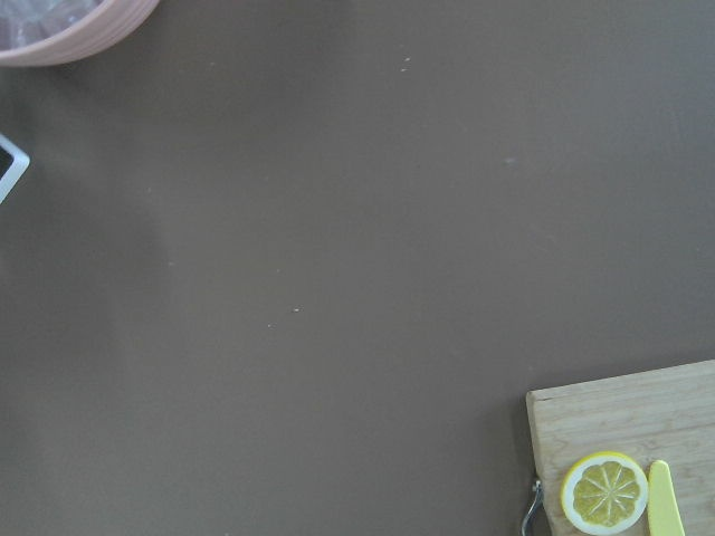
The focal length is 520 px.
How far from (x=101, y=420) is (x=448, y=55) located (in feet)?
1.137

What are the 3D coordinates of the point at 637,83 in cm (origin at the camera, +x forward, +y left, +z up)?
(34.3, -18.5, 12.4)

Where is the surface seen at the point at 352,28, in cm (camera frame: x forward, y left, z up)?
(33.9, 0.3, 15.8)

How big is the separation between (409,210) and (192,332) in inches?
6.75

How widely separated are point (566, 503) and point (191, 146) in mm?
343

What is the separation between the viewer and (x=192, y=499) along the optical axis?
0.372 meters

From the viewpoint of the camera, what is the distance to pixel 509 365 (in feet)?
1.191

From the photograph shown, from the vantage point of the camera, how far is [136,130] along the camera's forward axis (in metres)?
0.346

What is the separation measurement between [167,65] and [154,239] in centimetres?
11.6

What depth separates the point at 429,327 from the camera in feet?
1.182

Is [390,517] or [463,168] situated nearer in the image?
[463,168]

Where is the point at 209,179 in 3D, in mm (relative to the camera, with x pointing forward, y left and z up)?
(349, 100, 61)

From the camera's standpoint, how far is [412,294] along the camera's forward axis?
0.358 meters

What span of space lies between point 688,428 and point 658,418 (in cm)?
2.3

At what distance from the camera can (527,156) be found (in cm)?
34.8

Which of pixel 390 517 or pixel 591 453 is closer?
pixel 591 453

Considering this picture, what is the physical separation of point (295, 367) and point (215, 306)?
7.0cm

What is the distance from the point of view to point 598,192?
1.151ft

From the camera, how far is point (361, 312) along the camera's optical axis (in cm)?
35.9

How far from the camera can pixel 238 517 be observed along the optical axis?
0.373 metres
